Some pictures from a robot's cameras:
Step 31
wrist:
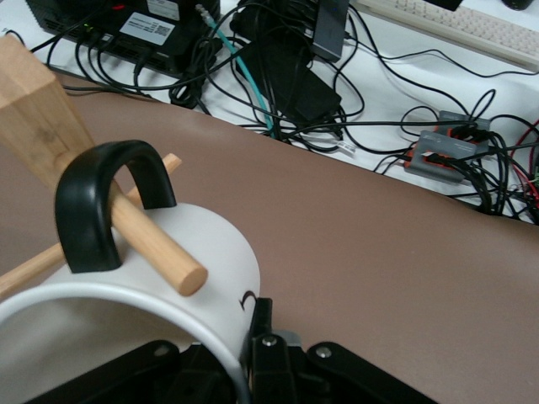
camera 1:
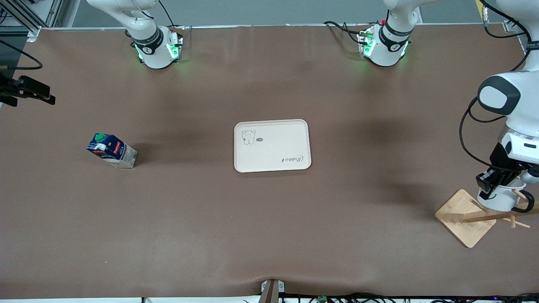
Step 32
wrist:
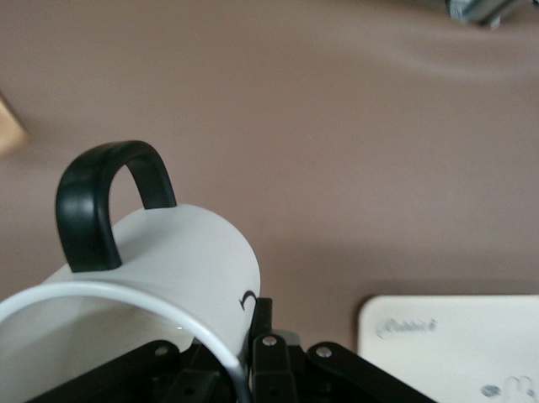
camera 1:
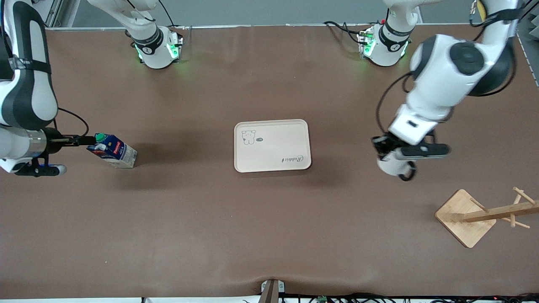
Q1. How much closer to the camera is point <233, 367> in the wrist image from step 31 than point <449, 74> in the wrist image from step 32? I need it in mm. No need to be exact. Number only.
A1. 377

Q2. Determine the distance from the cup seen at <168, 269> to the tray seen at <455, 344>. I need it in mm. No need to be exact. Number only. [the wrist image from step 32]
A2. 497

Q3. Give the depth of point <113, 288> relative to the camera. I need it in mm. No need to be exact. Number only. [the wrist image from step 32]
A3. 96

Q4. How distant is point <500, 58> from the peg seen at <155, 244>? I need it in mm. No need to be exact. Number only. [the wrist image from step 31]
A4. 860

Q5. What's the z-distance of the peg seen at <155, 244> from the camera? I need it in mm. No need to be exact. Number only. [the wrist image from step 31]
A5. 95

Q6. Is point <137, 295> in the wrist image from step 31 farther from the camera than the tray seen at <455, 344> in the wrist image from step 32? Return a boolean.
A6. False

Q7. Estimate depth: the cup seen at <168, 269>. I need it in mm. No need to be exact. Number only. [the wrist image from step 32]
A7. 110

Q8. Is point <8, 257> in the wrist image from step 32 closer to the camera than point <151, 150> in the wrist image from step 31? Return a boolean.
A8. False

